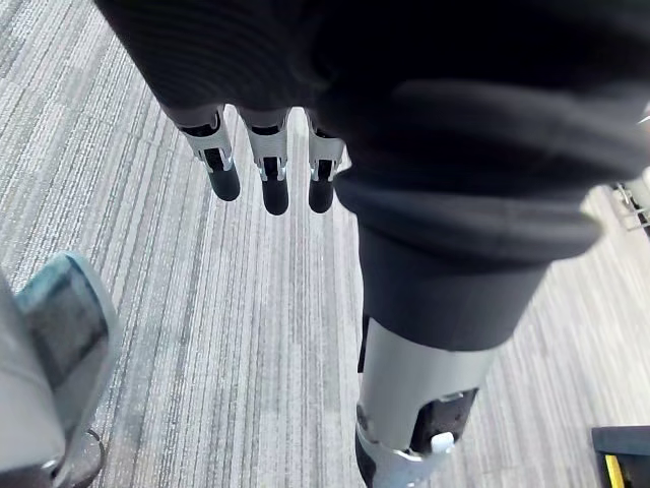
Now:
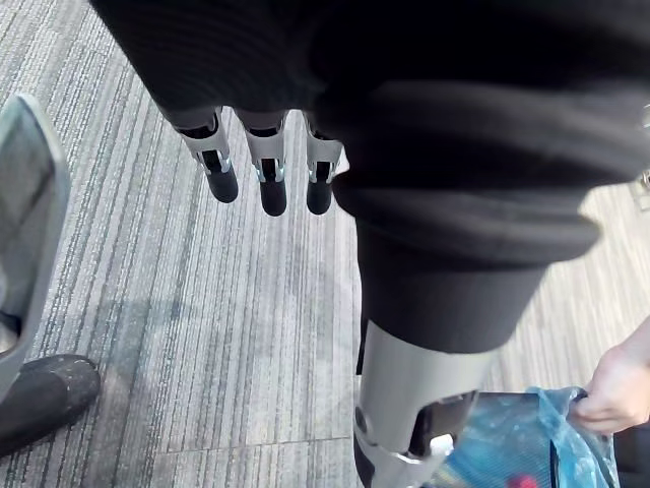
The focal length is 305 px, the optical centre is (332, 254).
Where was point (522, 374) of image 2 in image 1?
[532, 407]
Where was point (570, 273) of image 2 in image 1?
[566, 299]
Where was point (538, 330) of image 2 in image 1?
[543, 359]
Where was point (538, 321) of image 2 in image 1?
[541, 350]
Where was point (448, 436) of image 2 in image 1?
on the gripper
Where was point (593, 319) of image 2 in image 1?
[595, 342]
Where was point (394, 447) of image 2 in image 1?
on the gripper
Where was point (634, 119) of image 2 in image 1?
on the gripper
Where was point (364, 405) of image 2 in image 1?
on the gripper
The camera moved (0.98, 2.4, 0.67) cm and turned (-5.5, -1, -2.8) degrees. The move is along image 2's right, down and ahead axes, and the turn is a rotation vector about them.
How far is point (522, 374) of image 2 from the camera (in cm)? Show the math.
Match in image 1: (532, 407)
Lens distortion: small
With the camera's turn undone = (532, 407) rotated by (5.5, 1, 2.8) degrees = (524, 383)
Disparity in y = 383 − 374 = 9 px, too small to triangulate
Depth by eye ≈ 74.5 cm
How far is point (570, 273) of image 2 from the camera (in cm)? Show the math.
Match in image 1: (566, 299)
Lens distortion: small
With the camera's turn undone = (566, 299) rotated by (5.5, 1, 2.8) degrees = (570, 281)
Disparity in y = 281 − 273 = 8 px, too small to triangulate
Depth by eye ≈ 110.6 cm
